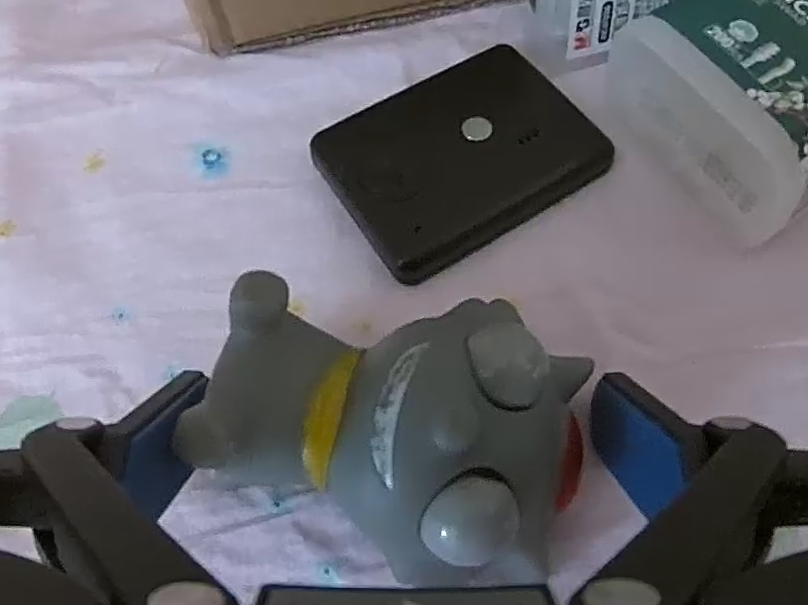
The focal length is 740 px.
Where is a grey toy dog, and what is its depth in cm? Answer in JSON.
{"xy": [437, 432], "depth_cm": 11.5}
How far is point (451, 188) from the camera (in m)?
0.185
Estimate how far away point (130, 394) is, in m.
0.166
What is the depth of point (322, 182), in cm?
19.9
